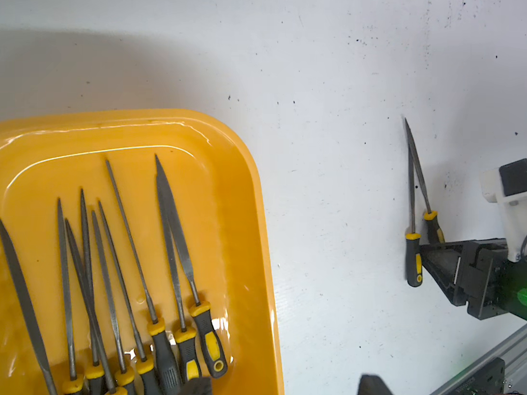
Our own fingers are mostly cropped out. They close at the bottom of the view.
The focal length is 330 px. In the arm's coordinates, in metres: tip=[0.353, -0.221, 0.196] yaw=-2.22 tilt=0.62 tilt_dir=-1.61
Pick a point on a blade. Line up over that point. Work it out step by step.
Blade: pixel (5, 235)
Where the gripper would land: (168, 249)
Offset right in the image ≈ -0.096 m
Offset up in the image ≈ 0.020 m
Image right, in the arm's axes = (cos(yaw), sin(yaw)) = (cos(-2.22), sin(-2.22)) = (-0.605, -0.797)
Image up, in the arm's axes = (-sin(yaw), cos(yaw)) = (0.797, -0.605)
Move = offset right × image right + offset up × image up = -0.096 × (-0.605, -0.797) + 0.020 × (0.797, -0.605) = (0.074, 0.064) m
Target = tip + move = (0.353, -0.221) + (0.074, 0.064) = (0.427, -0.157) m
Length of the move = √(0.074² + 0.064²) = 0.098 m
Lined up to begin with (within 0.02 m)? 0.098 ≥ 0.02, so no
